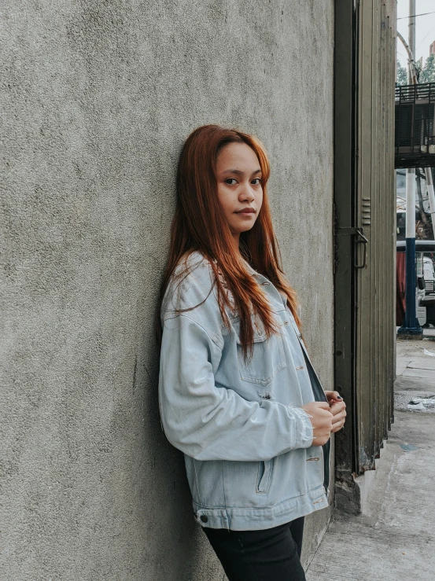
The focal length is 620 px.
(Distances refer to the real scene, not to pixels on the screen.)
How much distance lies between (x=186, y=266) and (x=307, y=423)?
1.69 feet

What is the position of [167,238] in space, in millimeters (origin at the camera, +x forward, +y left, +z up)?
(1694, 138, 142)

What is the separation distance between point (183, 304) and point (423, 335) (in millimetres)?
11762

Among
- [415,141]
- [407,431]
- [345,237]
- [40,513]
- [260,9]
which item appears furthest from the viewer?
[415,141]

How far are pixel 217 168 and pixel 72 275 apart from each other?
652mm

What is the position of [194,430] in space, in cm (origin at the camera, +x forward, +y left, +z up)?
(148, 5, -34)

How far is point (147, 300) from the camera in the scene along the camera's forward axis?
62.4 inches

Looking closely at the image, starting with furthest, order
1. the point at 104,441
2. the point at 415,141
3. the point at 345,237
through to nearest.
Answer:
the point at 415,141, the point at 345,237, the point at 104,441

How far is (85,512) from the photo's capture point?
4.35 ft

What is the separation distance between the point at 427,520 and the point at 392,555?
0.54 meters

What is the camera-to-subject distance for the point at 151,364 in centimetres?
162

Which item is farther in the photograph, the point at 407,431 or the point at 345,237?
the point at 407,431

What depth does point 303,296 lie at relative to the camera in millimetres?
3092

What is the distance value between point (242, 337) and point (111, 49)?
2.51 ft

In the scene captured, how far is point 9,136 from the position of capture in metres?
1.05

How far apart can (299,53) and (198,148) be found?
1.52 meters

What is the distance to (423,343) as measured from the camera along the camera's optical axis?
11.6m

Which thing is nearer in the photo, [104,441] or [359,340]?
[104,441]

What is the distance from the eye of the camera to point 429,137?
8.91m

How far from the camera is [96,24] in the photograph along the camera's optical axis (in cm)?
131

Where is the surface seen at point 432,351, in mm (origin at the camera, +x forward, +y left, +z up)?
(10609, -3689, -1041)

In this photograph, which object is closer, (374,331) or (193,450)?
(193,450)

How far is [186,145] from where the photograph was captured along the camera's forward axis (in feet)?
5.74
